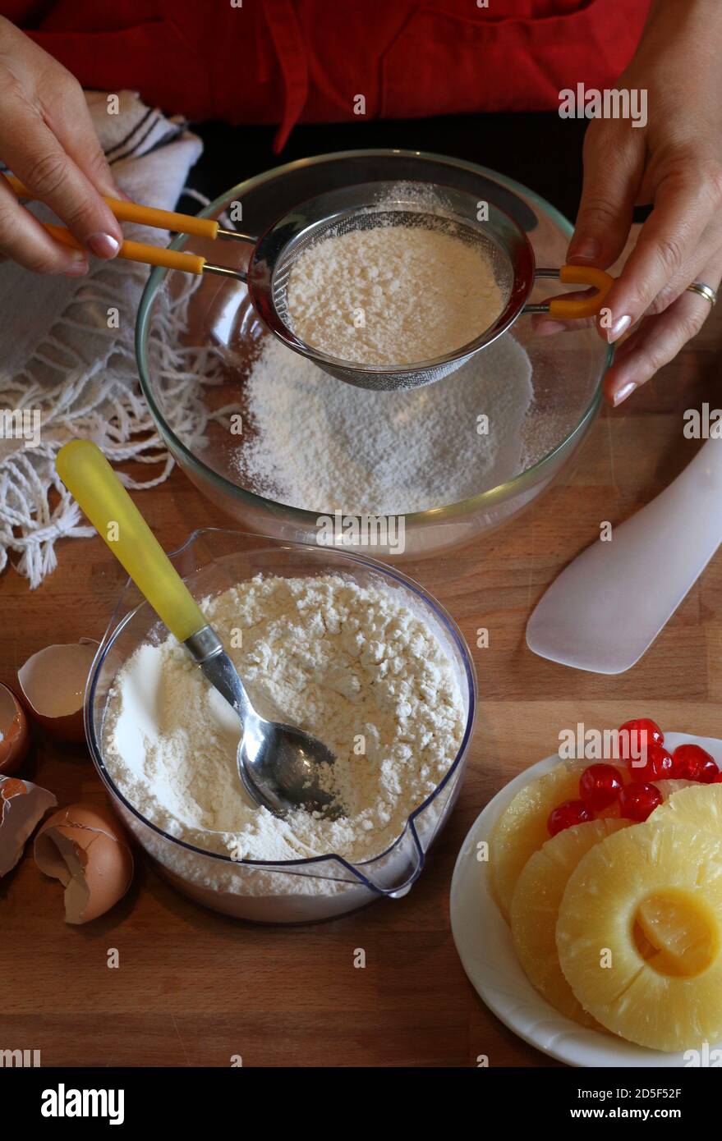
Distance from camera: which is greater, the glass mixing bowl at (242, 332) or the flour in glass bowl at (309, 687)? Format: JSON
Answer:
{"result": "glass mixing bowl"}
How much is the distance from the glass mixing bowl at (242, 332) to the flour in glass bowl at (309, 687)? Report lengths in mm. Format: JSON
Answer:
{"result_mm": 222}
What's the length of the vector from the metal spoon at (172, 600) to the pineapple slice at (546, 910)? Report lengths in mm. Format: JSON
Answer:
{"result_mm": 198}
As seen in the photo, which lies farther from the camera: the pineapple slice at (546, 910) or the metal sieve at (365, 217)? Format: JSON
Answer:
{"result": "metal sieve"}
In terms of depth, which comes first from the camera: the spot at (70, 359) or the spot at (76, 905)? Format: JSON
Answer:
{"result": "spot at (76, 905)"}
